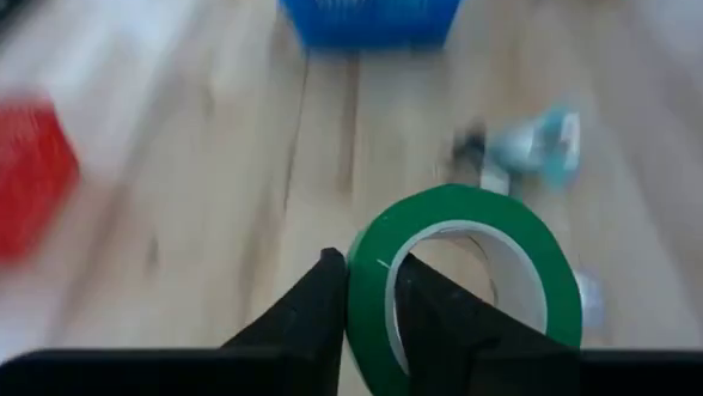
Suppose I mirror this picture across its vertical axis. Would the red basket @ <8, 142> then appear on the left or right? Right
The red basket @ <8, 142> would linger in the frame longest under a pan in which direction, right or left? Left
